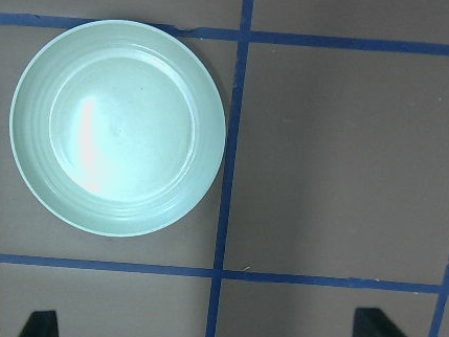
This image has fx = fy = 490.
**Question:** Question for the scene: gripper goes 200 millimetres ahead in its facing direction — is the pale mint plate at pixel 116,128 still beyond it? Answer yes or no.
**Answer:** yes

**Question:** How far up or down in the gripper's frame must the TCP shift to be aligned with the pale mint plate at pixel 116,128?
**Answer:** up 42 millimetres

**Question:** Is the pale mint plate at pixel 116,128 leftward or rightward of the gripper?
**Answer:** left

